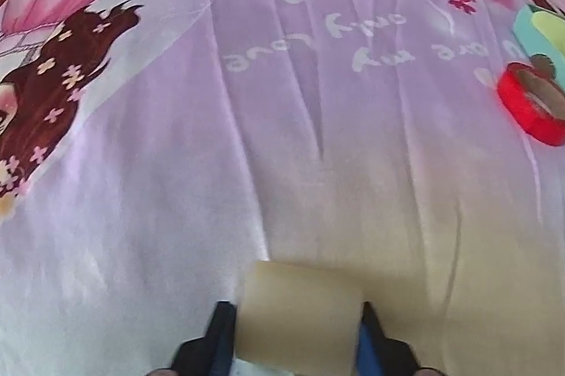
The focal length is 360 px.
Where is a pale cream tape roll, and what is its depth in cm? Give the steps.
Position in the image: (299, 315)
Edge pixels: (237, 311), (357, 328)
Size in the image = sqrt((357 - 237)^2 + (328 - 311)^2) = 121 px
True size ≈ 3.8 cm
Depth = focal length * true size / size in the image = 360 * 3.8 / 121 = 11.3 cm
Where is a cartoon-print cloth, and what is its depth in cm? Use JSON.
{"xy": [113, 123], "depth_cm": 14.7}
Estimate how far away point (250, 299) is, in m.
0.111
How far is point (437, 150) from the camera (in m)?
0.153
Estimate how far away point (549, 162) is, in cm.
15.7
